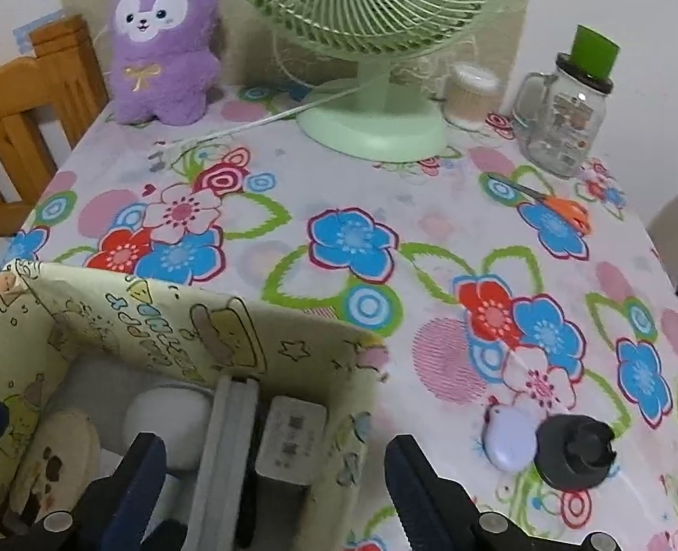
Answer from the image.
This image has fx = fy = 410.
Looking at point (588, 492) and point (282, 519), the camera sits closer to point (282, 519).
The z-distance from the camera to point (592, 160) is 49.3 cm.
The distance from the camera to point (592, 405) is 25.3 cm.
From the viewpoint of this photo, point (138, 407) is 19.2 cm away.
